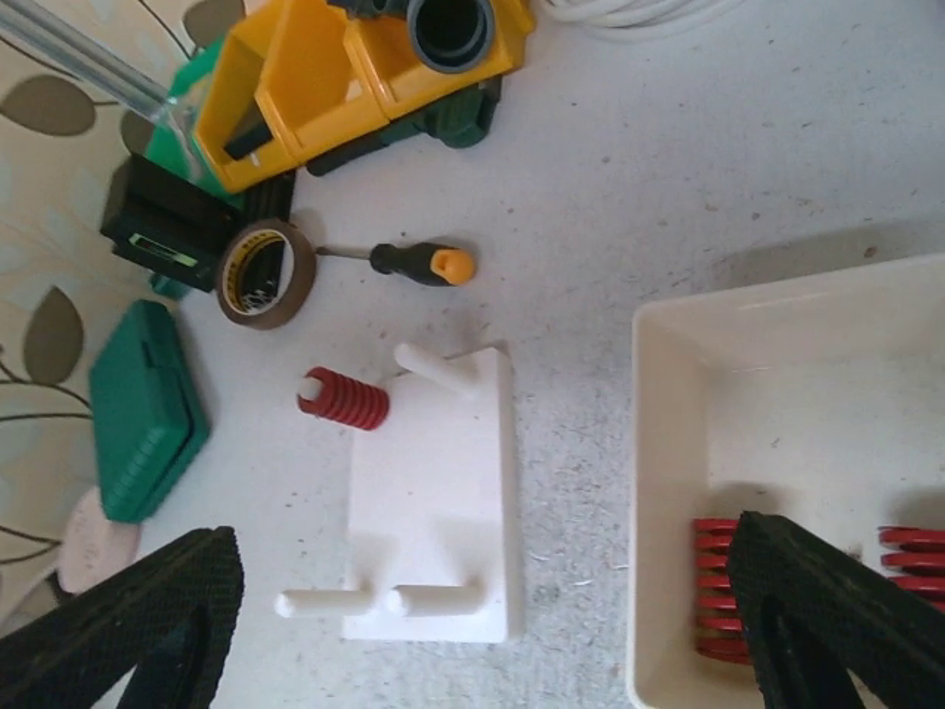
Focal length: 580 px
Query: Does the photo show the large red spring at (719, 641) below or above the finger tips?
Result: Below.
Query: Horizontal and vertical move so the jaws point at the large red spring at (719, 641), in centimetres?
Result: Right 9.2 cm, then down 12.1 cm.
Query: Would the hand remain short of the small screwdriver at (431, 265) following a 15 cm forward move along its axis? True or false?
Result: True.
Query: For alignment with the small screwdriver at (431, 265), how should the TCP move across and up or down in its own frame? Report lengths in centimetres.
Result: Left 3.0 cm, then down 4.6 cm.
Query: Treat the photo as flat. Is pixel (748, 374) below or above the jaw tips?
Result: Above.
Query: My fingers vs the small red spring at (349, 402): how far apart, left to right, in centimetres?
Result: Left 7.8 cm.
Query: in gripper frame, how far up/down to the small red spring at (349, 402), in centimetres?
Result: Down 11.3 cm.
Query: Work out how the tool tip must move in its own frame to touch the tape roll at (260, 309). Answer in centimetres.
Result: Left 18.8 cm, then down 11.7 cm, then forward 38.5 cm.
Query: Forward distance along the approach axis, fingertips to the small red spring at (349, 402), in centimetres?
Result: 22.7 cm.
